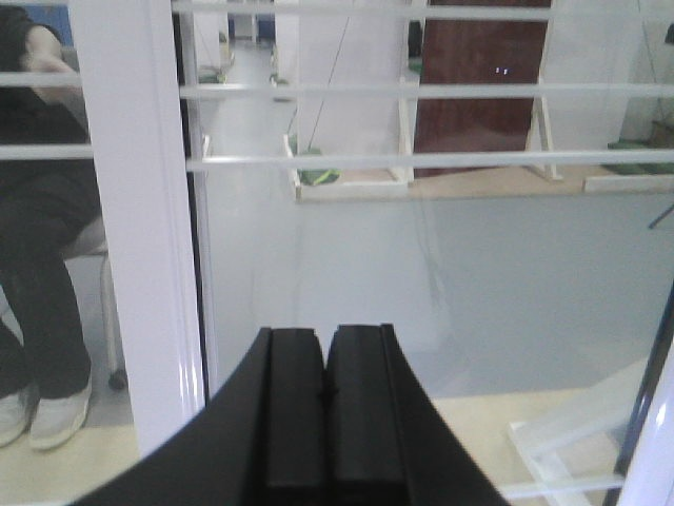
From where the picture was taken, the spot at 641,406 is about 70 centimeters away.
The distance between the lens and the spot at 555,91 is 49 centimeters.
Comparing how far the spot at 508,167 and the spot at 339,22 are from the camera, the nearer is the spot at 339,22.
